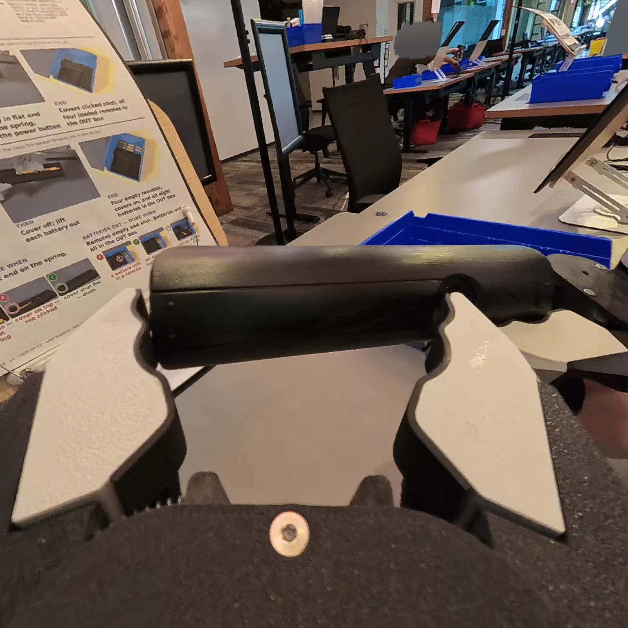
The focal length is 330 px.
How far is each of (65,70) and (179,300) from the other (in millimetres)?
394

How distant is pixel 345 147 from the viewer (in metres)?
1.295

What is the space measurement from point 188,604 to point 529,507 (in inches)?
2.23

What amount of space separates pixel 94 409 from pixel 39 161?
36.2cm

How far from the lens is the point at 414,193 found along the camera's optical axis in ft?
3.492

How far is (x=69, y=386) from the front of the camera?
7.4cm

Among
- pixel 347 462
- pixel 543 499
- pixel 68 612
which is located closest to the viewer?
pixel 68 612

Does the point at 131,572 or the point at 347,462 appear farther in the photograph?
the point at 347,462

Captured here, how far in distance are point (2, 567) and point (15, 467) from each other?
17mm

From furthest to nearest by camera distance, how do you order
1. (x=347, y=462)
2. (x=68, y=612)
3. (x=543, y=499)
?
(x=347, y=462), (x=543, y=499), (x=68, y=612)

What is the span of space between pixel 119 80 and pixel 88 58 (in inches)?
1.31

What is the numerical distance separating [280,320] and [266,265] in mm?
20

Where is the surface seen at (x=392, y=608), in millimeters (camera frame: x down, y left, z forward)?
(38, -10, 45)

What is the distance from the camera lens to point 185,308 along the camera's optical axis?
10.4 centimetres

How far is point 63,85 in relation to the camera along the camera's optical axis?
31.4 cm

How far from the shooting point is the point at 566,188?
95.6cm

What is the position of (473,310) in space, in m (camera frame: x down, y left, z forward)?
(-0.002, -0.052, 0.113)

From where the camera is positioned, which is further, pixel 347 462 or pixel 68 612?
pixel 347 462

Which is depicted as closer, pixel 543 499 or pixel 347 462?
pixel 543 499

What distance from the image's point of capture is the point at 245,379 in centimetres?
45.1

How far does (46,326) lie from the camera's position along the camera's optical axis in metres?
0.305

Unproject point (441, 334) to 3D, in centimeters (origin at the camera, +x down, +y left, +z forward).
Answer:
(0.6, -3.7, 10.0)

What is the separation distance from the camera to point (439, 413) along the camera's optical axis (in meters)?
0.076
